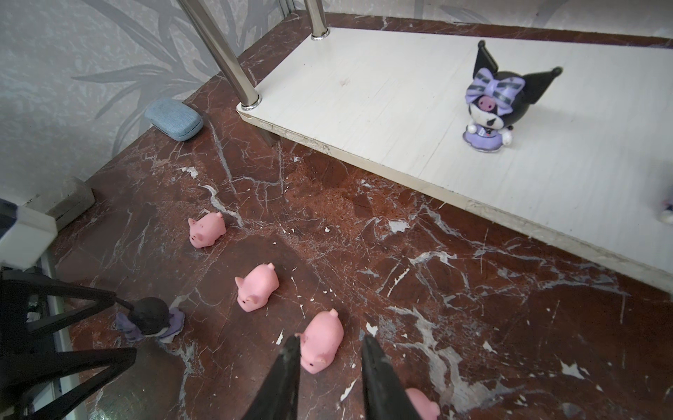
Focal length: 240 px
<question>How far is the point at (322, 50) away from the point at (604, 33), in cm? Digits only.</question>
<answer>37.2</answer>
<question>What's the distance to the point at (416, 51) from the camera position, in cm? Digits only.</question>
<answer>28.5</answer>
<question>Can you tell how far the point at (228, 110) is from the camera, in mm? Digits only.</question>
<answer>462</answer>
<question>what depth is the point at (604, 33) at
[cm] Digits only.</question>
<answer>31.1</answer>
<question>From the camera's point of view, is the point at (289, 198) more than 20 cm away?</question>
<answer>Yep</answer>
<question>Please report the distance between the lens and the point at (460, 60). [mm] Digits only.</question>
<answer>257</answer>
